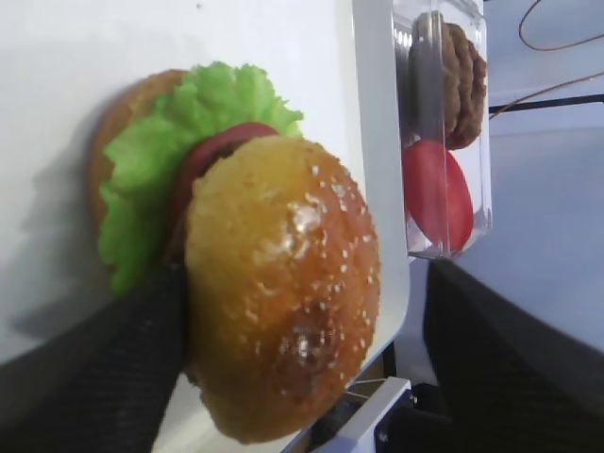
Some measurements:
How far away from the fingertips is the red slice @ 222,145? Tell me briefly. The straight-line distance between the gripper tips and the red slice @ 222,145 is 0.056 m.
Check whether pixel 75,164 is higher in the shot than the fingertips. Yes.
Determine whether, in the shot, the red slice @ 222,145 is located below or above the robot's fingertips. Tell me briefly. In the shot, the red slice @ 222,145 is above the robot's fingertips.
